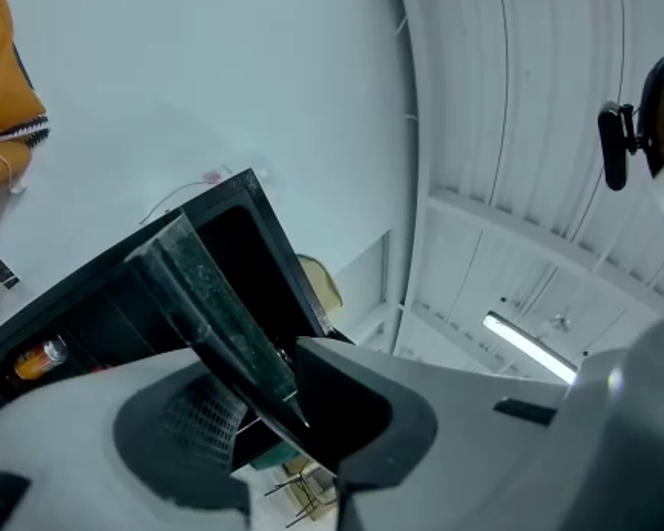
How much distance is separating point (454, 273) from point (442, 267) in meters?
0.154

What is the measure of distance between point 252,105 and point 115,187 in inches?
26.26

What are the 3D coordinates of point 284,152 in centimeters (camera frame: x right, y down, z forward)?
(-21.6, -55.4, 103.3)

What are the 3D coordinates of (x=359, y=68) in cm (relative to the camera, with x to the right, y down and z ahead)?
(23.0, -113.0, 109.4)

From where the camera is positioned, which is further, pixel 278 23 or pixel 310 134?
pixel 310 134

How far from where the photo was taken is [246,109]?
78.9 cm

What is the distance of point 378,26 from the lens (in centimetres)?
102.5

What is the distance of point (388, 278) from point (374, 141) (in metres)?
2.005

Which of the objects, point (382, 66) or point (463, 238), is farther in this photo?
point (463, 238)

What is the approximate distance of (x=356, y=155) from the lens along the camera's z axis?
4.664ft

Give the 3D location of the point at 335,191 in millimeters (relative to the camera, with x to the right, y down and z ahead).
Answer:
(31, -467, 1430)

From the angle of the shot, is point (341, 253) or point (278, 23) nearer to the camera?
point (278, 23)

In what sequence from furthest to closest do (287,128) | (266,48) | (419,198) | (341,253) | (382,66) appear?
(419,198) > (341,253) > (382,66) > (287,128) > (266,48)

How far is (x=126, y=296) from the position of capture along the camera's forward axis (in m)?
0.410

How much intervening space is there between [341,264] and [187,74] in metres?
1.635

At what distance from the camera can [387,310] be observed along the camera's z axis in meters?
3.581

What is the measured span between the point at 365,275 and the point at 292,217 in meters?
1.638

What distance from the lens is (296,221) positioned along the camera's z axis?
132.5 cm

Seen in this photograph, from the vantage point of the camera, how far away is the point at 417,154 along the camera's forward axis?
6.512 ft

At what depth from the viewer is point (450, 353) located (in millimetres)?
3562

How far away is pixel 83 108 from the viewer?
35.8cm

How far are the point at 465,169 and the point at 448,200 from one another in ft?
0.968

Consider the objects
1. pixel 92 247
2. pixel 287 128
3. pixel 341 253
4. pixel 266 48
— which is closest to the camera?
pixel 92 247
